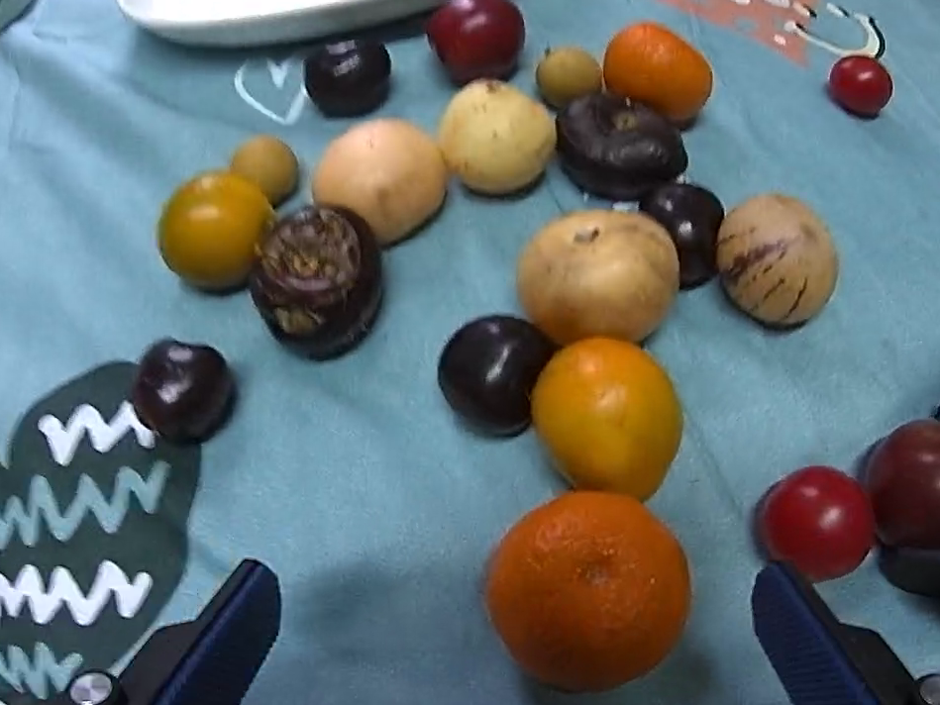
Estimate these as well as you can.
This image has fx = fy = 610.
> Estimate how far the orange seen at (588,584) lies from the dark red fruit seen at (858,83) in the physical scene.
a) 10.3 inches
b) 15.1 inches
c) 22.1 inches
a) 10.3 inches
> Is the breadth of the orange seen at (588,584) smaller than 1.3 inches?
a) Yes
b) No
b) No
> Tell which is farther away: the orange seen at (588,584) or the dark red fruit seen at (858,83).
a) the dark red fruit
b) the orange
a) the dark red fruit
